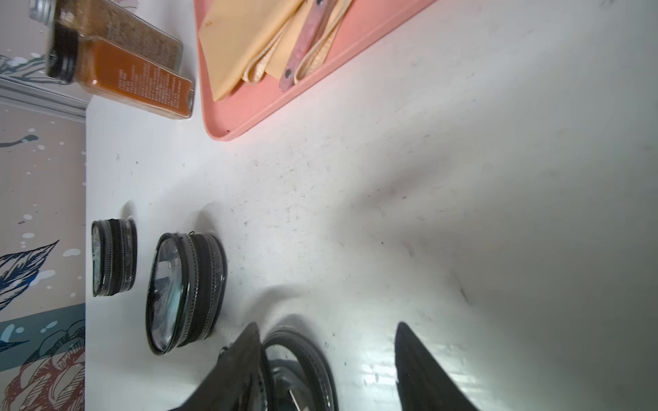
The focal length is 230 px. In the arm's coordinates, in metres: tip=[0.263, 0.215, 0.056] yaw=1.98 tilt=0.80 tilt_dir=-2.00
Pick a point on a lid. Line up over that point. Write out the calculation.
Lid: at (62, 46)
Going straight down, the gripper lands at: (374, 304)
Gap right in the image ≈ -0.217 m
Gap up in the image ≈ 0.174 m
Image right, in the arm's axes = (cos(yaw), sin(yaw)) = (cos(1.98), sin(1.98)) = (-0.398, 0.917)
Image up, in the arm's axes = (-sin(yaw), cos(yaw)) = (-0.917, -0.398)
Move = gap right × image right + gap up × image up = -0.217 × (-0.398, 0.917) + 0.174 × (-0.917, -0.398) = (-0.073, -0.268) m
Target = tip + move = (0.263, 0.215) + (-0.073, -0.268) = (0.190, -0.053) m
Distance to move = √((-0.073)² + (-0.268)²) = 0.278 m
Lined up before moving (within 0.02 m)? 0.278 ≥ 0.02, so no
